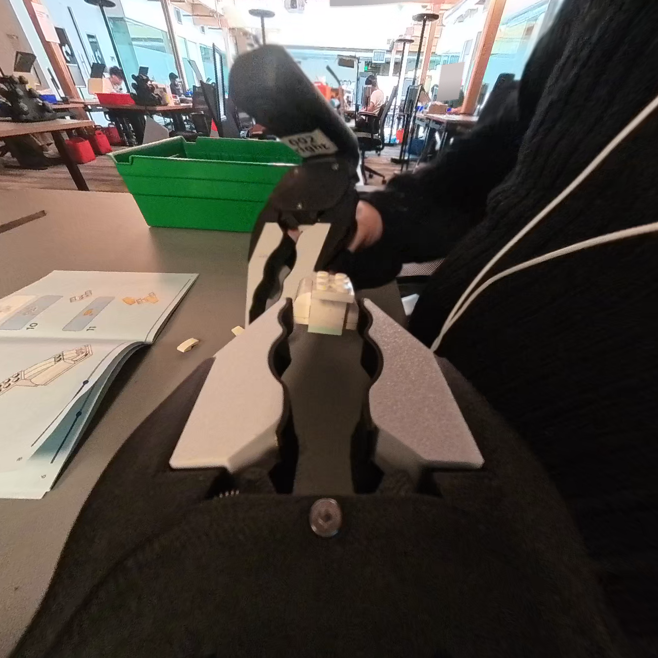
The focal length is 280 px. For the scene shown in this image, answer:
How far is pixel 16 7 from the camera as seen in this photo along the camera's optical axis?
4287 mm

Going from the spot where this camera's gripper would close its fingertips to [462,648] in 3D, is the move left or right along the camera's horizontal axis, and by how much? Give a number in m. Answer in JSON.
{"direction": "right", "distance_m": 0.018}

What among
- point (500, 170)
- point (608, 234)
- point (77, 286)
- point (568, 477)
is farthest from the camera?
point (77, 286)

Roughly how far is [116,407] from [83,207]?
1.698ft

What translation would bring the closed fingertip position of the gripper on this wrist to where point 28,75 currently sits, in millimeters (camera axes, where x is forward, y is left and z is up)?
(3348, 3813, 3194)

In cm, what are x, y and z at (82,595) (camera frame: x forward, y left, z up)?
(4.4, 4.0, -4.3)

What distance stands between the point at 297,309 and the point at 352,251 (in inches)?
5.36

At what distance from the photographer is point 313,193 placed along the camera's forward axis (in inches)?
8.80

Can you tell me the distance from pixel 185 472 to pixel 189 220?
468mm

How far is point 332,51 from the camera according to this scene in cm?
492.4

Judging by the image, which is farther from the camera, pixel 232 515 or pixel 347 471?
pixel 347 471

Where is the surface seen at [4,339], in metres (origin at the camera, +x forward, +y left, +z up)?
(0.223, 0.262, -0.008)

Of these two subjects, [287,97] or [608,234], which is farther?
[287,97]

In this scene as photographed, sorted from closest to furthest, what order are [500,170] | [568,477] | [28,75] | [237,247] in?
1. [568,477]
2. [500,170]
3. [237,247]
4. [28,75]

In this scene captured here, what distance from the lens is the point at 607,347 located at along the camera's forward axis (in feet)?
0.353

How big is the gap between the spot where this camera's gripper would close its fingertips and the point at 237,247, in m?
0.302

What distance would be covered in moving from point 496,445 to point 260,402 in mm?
61

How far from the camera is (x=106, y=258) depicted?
0.366m

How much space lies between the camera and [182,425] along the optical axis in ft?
0.233

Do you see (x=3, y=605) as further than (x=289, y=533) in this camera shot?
Yes

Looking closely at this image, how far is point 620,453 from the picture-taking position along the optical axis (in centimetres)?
9.8

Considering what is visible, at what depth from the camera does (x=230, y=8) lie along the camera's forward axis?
490.8 cm

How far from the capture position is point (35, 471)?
160mm

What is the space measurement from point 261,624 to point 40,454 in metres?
0.209

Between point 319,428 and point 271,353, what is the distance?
0.376ft

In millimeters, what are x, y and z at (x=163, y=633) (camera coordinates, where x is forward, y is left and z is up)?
(38, 23, -42)

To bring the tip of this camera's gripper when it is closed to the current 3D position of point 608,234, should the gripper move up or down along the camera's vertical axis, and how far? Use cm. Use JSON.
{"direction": "up", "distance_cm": 3.0}
